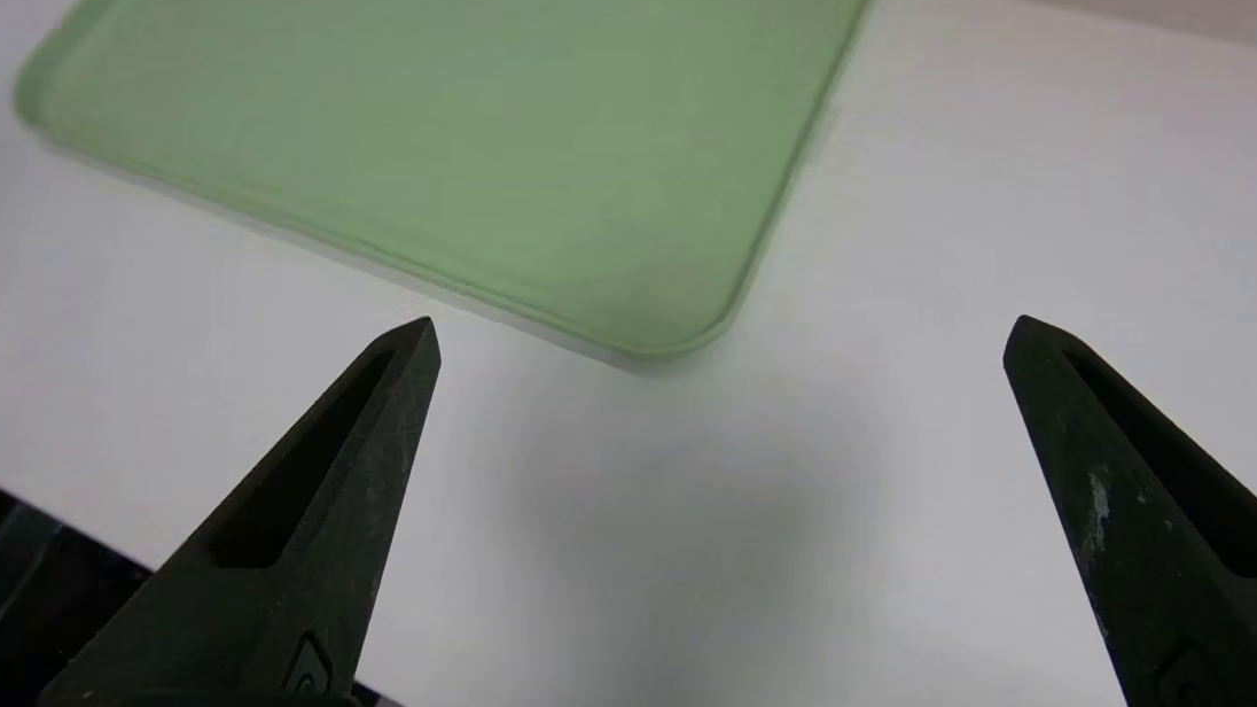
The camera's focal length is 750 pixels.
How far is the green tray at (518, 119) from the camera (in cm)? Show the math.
Actual size: about 32.8 cm
Edge pixels: (92, 156), (797, 156)
Apparent size = 797 - 92 = 705 px
Depth = focal length * actual size / apparent size = 750 * 32.8 / 705 = 34.9 cm
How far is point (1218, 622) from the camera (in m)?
0.07
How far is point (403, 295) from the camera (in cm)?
30.8
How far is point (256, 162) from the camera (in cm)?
33.9
